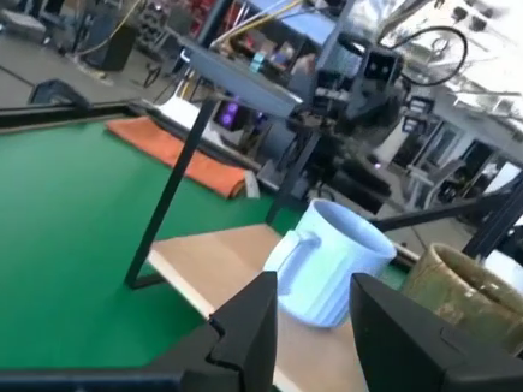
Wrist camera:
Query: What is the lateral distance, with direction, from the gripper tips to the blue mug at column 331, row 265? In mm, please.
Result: Right: 30 mm.
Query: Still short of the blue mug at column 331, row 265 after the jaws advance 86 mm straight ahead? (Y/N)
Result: Y.
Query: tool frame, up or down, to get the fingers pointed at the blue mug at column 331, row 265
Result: Down.
